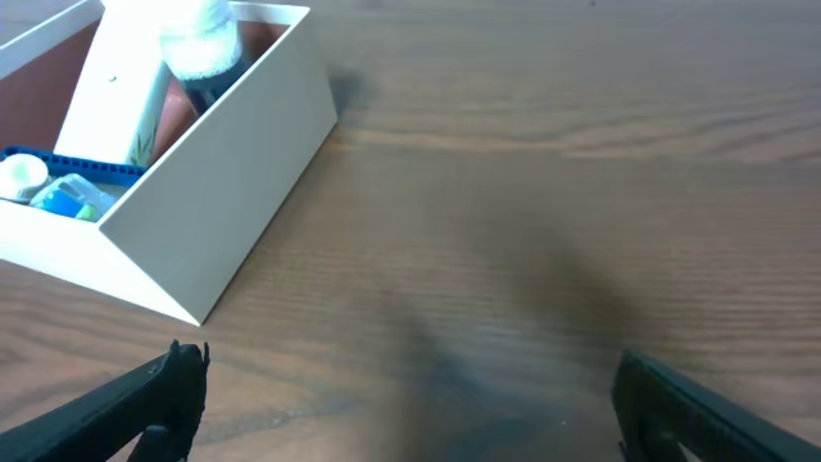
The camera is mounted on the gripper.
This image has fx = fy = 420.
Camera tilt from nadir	38 degrees
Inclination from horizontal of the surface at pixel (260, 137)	88 degrees
